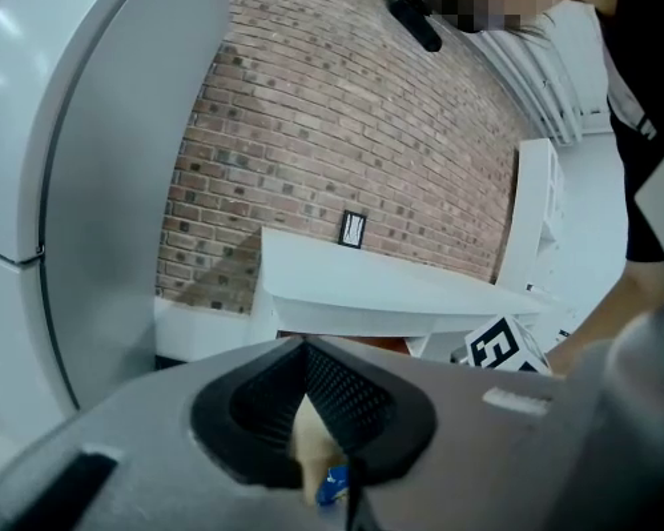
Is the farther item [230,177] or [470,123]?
[470,123]

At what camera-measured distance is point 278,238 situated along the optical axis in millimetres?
565

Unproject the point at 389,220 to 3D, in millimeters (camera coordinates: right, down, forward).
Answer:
(280, -214, 952)

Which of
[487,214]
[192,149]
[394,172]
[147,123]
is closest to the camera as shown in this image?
[147,123]

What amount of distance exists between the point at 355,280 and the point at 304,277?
119 millimetres

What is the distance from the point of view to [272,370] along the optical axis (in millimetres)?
76

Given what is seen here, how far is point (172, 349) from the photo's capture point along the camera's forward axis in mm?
730

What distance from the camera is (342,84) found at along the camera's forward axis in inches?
26.84

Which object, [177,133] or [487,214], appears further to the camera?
[487,214]

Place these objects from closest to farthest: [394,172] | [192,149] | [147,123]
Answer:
[147,123] → [192,149] → [394,172]

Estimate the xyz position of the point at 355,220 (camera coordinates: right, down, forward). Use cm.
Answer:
(10.7, -19.6, 86.5)

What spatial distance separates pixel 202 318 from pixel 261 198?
22.52 inches

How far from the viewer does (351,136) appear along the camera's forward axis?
0.769 m

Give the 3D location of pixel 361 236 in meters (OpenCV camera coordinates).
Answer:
(0.132, -0.129, 0.892)

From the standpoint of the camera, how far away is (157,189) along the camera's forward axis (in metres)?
0.445

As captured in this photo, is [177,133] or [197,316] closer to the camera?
[177,133]

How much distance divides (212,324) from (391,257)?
89.3 cm

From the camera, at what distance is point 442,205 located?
1066 millimetres

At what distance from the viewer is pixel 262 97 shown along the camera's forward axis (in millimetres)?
590

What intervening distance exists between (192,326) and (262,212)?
1.940 feet

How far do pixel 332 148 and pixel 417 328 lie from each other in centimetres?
73.1

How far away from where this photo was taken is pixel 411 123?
856 mm

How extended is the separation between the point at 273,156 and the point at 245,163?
4.42 inches
